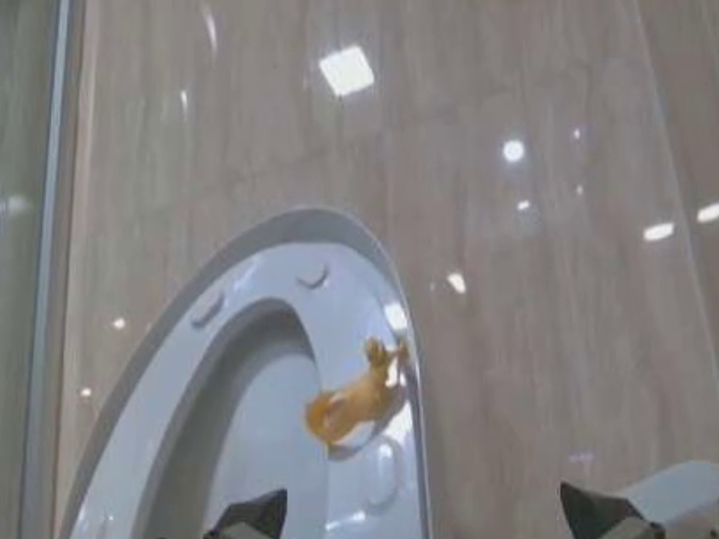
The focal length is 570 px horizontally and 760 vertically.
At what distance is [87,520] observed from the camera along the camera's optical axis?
21.71 inches

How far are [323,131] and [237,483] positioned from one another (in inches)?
21.88

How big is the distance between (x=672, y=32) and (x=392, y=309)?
0.387 metres

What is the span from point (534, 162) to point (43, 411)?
888 millimetres

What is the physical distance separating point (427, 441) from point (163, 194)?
818 millimetres

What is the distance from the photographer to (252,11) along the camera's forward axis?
3.782 ft

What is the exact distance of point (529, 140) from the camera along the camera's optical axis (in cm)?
79.5

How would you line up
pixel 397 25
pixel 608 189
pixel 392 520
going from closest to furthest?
pixel 392 520
pixel 608 189
pixel 397 25

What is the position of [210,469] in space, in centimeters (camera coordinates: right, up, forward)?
(-15.2, -15.4, 58.9)

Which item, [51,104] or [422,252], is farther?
[51,104]

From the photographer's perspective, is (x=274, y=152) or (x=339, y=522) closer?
(x=339, y=522)

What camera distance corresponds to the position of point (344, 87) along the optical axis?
101.9 centimetres

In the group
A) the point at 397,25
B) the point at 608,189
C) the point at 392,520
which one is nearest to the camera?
the point at 392,520

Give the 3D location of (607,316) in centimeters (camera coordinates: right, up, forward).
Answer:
(29.6, -4.1, 66.4)

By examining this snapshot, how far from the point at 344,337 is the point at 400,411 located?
9.6 cm

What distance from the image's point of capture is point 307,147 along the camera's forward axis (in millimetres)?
1017

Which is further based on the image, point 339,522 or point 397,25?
point 397,25

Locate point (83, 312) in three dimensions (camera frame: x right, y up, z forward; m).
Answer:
(-0.509, -0.062, 1.098)

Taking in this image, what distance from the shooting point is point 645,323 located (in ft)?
2.097

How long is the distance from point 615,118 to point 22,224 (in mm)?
1095

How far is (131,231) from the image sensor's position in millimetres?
1114

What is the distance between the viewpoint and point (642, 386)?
64.2 centimetres

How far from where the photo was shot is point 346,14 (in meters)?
1.063
